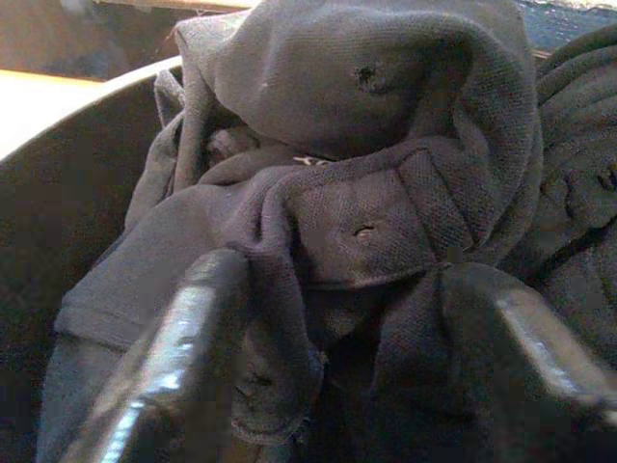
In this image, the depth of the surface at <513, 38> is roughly 10 centimeters.
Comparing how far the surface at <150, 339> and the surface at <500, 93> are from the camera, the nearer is the surface at <150, 339>.
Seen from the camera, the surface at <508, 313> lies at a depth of 7 centimeters.
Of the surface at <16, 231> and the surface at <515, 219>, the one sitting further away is the surface at <16, 231>.
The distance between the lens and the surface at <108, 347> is 12 centimeters.
